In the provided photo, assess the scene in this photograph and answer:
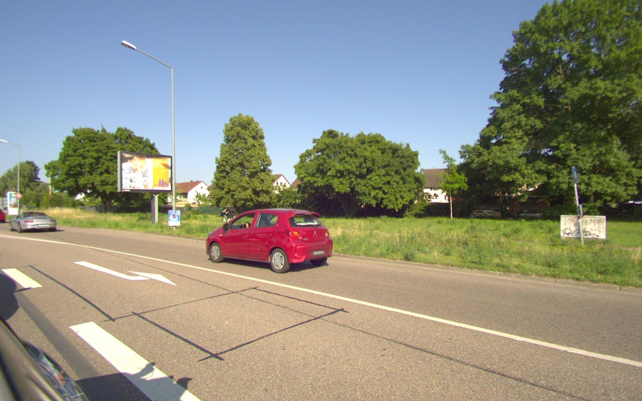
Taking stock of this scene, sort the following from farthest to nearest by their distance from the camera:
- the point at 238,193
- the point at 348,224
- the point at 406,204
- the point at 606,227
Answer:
the point at 238,193 > the point at 406,204 > the point at 606,227 > the point at 348,224

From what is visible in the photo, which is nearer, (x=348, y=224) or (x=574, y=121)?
(x=348, y=224)

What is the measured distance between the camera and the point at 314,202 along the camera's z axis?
50462mm

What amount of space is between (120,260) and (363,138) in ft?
106

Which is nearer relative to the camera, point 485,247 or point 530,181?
point 485,247

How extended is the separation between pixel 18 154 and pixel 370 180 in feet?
131

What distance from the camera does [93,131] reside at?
58284 millimetres

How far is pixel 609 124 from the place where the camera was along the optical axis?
32.1 meters

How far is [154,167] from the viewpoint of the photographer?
25146mm

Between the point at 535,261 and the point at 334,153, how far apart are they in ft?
97.2

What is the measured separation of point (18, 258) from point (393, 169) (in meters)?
32.1

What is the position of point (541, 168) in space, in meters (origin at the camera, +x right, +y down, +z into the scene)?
(19.17, -2.72, 29.36)

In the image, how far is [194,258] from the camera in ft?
33.8

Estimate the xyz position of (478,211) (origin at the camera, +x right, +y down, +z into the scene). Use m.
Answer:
(20.09, 1.37, 42.99)

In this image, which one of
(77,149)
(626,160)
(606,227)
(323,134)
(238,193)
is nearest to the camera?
(606,227)

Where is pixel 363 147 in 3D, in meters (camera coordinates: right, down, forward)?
(4.62, -5.61, 36.81)

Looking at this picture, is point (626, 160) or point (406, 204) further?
point (406, 204)

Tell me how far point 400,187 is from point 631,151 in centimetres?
2015

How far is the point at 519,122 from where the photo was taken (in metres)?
32.7

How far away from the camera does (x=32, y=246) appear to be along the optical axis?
13220 millimetres

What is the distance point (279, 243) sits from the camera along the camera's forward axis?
24.7ft

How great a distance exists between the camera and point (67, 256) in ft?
34.3

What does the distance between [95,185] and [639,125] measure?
65.8m
